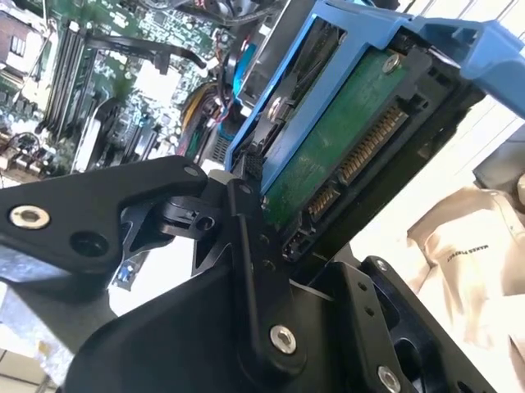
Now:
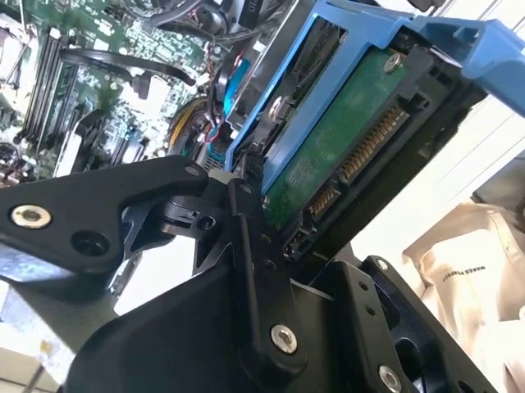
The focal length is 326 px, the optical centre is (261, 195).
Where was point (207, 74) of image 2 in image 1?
[216, 59]
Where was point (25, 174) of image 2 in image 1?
[45, 163]
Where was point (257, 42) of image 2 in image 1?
[263, 25]
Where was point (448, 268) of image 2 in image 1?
[452, 249]
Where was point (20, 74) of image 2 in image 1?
[41, 67]
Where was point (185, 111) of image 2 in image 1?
[196, 96]
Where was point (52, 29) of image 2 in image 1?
[72, 22]
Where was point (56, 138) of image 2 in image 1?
[74, 128]
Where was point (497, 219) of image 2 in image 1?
[500, 201]
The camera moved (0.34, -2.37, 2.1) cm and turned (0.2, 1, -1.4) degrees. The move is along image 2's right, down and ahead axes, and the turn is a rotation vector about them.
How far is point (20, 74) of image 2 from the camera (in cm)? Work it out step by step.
Same point in image 1: (41, 67)
Lens distortion: small
Corrected for the turn = (41, 67) rotated by (-0.2, -1, 1.4) degrees = (36, 61)
Parallax in x = 36 − 20 = 16 px
Pixels from centre = 36 − 261 = -225 px
Depth = (focal length × move right − pixels from centre × move ahead) ÷ parallax = (326 × 0.34 − (-225) × 2.1) ÷ 16 = (110.84 − (-472.5)) ÷ 16 = 583.34 ÷ 16 = 36.5 cm
